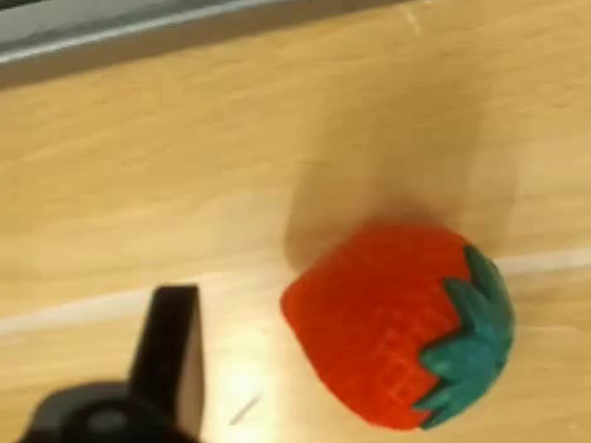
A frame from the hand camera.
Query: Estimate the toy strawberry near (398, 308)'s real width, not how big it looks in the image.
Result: 40 millimetres
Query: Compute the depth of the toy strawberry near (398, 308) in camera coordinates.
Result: 168 millimetres
